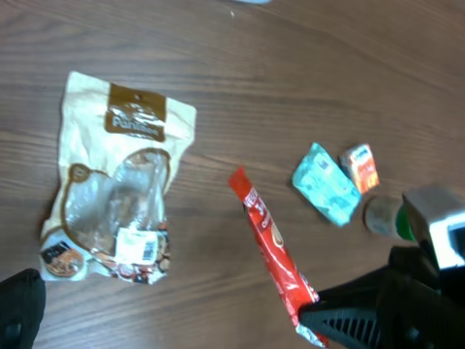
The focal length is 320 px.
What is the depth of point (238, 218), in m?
0.449
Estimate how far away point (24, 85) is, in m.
0.322
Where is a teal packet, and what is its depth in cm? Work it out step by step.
Position in the image: (320, 180)
Endpoints: (302, 161), (353, 212)
Span in the image = sqrt((353 - 302)**2 + (212 - 161)**2) = 72 px
Real span ~ 11.9 cm
Distance from the camera = focal length * real span / span in the image = 320 * 11.9 / 72 = 52.9 cm
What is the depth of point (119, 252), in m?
0.349
